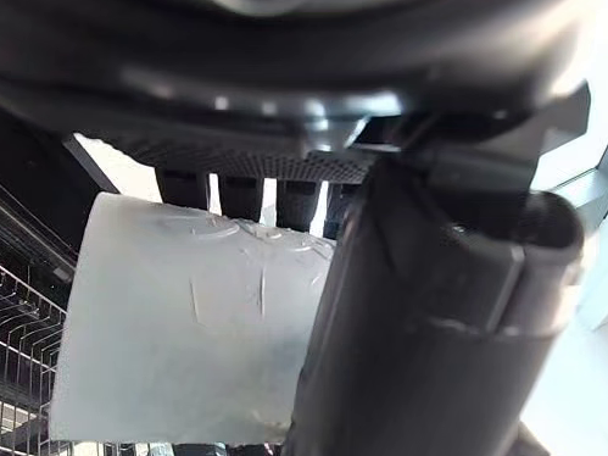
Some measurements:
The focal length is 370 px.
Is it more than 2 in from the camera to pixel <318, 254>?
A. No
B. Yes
B. Yes
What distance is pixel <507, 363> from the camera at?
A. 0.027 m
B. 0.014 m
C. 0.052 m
C. 0.052 m
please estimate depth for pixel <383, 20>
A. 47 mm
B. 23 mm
A. 47 mm
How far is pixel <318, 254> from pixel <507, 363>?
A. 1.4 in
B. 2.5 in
B. 2.5 in
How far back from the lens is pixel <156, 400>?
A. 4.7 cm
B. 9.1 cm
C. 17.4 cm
B. 9.1 cm
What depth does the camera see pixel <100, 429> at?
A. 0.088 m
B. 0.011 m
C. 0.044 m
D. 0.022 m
A. 0.088 m
